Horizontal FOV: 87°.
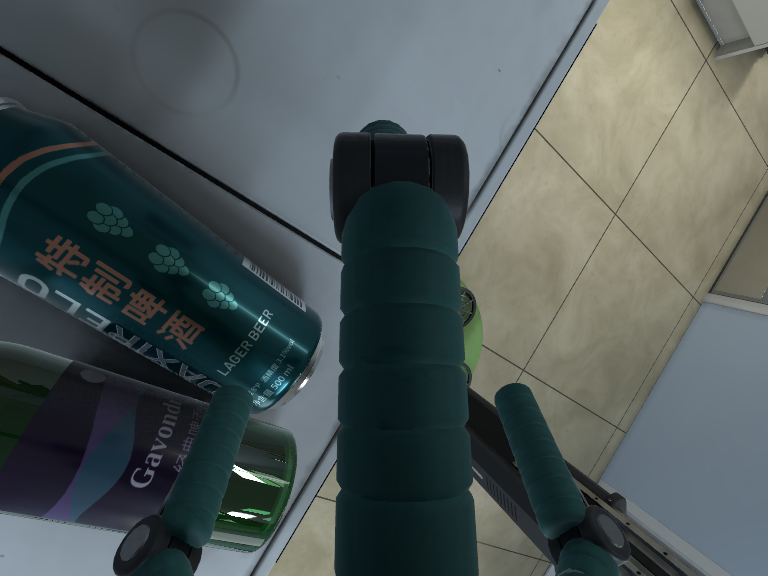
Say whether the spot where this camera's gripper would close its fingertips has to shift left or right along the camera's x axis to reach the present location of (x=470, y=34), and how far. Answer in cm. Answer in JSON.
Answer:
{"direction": "right", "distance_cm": 5.9}

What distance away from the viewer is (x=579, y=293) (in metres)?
1.79

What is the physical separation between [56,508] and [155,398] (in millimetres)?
54

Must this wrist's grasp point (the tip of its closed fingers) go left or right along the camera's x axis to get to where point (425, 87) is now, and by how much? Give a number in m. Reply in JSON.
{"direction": "right", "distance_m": 0.029}

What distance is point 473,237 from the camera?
1.51 m

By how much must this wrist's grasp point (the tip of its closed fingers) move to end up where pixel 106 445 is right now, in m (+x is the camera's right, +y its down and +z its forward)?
(-0.118, 0.054, 0.043)

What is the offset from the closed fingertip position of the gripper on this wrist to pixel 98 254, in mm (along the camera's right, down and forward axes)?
(-107, -27, 24)

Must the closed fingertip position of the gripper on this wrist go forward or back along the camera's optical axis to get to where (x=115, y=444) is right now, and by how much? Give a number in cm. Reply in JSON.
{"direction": "forward", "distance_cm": 4.5}

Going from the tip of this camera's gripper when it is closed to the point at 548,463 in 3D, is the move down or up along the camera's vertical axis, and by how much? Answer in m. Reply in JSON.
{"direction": "down", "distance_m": 0.037}

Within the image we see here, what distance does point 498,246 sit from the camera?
5.133 feet

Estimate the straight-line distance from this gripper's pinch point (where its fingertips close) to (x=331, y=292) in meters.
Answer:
0.14

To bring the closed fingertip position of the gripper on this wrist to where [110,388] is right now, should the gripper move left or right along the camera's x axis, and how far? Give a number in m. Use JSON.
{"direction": "left", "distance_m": 0.126}

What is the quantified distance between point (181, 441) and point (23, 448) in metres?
0.06

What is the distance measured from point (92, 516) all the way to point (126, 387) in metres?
0.06

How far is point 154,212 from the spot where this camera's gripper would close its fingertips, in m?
0.11

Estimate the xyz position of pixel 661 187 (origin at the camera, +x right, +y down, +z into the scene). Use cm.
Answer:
(127.9, -46.3, 184.9)

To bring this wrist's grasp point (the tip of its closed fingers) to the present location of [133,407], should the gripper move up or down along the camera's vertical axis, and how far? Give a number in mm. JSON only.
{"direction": "down", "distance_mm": 42}

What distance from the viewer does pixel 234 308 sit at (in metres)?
0.18

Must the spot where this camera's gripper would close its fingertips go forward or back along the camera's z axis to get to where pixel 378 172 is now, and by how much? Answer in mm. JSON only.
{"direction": "back", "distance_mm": 85}

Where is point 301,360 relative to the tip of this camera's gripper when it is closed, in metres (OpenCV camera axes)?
(-0.038, 0.022, 0.067)
